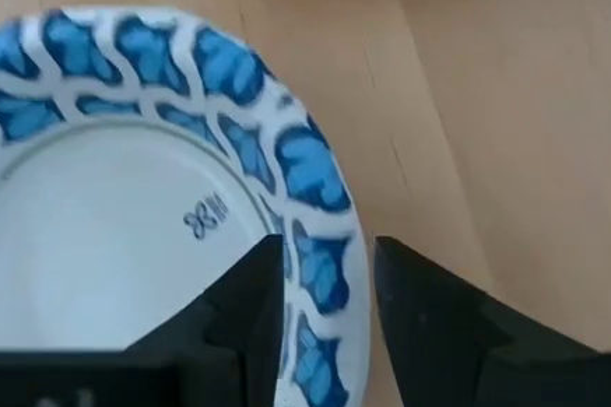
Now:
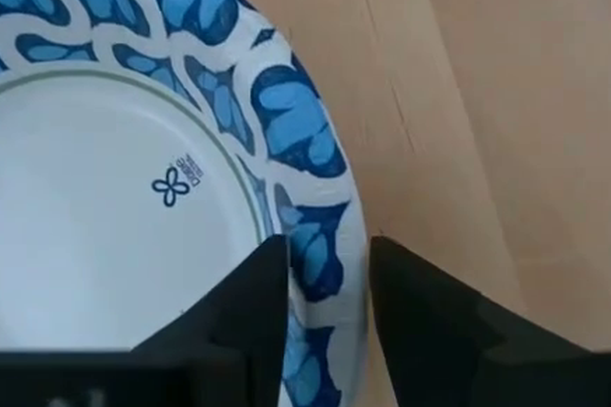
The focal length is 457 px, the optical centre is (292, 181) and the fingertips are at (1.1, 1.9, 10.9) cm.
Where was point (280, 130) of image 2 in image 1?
[297, 175]
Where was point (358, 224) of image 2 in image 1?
[361, 252]
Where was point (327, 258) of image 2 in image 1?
[335, 279]
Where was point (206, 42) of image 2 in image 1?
[237, 104]
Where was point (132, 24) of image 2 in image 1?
[175, 88]
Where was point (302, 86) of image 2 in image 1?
[316, 140]
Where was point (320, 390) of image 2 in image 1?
[331, 391]
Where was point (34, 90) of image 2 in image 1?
[86, 137]
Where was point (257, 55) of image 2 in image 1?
[279, 115]
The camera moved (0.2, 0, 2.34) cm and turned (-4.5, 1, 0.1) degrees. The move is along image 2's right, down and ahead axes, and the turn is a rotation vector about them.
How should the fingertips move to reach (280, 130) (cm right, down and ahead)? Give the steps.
Match in image 1: (297, 175)
Lens distortion: small
Corrected for the turn = (297, 175) rotated by (4.5, -1, -0.1) degrees = (289, 139)
Parallax in x = 289 - 280 = 9 px, too small to triangulate
Depth ≈ 9.8 cm
Right of the camera = (x - centre x) * depth / focal length = (280 - 292) * 9.8 / 457 = -0.3 cm
Down from the camera = (y - centre y) * depth / focal length = (130 - 181) * 9.8 / 457 = -1.1 cm
Offset = (right, down, depth) - fingertips = (-0.3, -1.1, 9.8) - (1.1, 1.9, 10.9) = (-1.4, -3.0, -1.1) cm
Would closing now pinch that exact spot? no
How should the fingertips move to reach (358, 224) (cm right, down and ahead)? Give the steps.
Match in image 1: (361, 252)
Lens distortion: small
Corrected for the turn = (361, 252) rotated by (4.5, -1, -0.1) degrees = (352, 215)
Parallax in y = 215 - 224 = -9 px, too small to triangulate
Depth ≈ 9.5 cm
Right of the camera = (x - centre x) * depth / focal length = (358 - 292) * 9.5 / 457 = 1.4 cm
Down from the camera = (y - centre y) * depth / focal length = (224 - 181) * 9.5 / 457 = 0.9 cm
Offset = (right, down, depth) - fingertips = (1.4, 0.9, 9.5) - (1.1, 1.9, 10.9) = (0.3, -1.0, -1.4) cm
Would closing now pinch that exact spot? maybe
